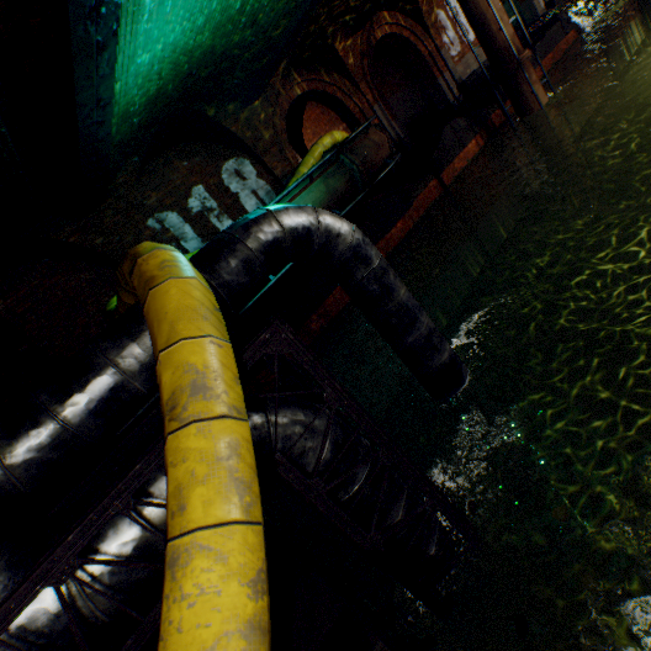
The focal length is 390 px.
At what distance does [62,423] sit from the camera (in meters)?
2.95

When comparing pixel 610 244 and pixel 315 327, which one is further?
pixel 610 244

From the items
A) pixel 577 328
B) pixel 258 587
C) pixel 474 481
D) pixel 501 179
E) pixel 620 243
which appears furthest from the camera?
pixel 501 179

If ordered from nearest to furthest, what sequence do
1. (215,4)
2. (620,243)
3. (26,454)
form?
(26,454) < (215,4) < (620,243)

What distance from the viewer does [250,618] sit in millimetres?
1500

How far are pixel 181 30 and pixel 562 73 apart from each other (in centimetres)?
1807

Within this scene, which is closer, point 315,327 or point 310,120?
point 315,327

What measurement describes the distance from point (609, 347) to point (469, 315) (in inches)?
168

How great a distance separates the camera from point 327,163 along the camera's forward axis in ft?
28.4

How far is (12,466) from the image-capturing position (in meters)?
2.83

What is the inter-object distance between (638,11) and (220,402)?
32286 mm

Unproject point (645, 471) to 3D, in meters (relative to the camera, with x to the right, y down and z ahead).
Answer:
(5.61, 2.55, 6.67)

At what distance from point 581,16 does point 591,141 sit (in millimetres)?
7057

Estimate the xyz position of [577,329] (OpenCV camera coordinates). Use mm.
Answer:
(6572, 106, 9931)

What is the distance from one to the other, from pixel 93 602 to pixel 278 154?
12.0 m

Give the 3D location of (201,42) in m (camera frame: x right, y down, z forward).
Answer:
(-2.14, -4.93, 6.89)

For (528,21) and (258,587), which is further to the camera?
(528,21)

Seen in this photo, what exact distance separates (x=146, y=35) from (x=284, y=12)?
3540 mm

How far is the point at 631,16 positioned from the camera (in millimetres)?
20797

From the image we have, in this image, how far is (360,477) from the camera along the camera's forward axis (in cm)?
299

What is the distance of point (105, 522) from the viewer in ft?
6.93

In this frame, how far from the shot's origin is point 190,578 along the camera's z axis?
1530mm

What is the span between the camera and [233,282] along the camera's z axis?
3631 millimetres
